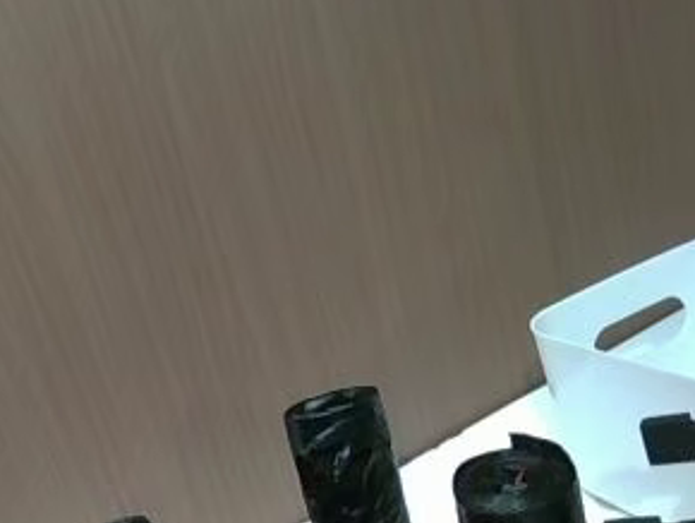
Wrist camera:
> The surface at (x=482, y=471) and the surface at (x=63, y=46): which is further from the camera?
the surface at (x=63, y=46)
> Need depth of the surface at (x=176, y=128) from the camera. Roughly is fine. Say it as you would aloud.
fifty-eight centimetres
> What's the distance from my viewpoint to the surface at (x=154, y=193)? Roughly is fine. Say it as you would aloud.
fifty-seven centimetres
> quick q: the surface at (x=631, y=476) farther from cam than the surface at (x=677, y=272)?
no
> depth from camera for the surface at (x=319, y=56)
Roughly is fine. Say it as you would aloud.
sixty-three centimetres
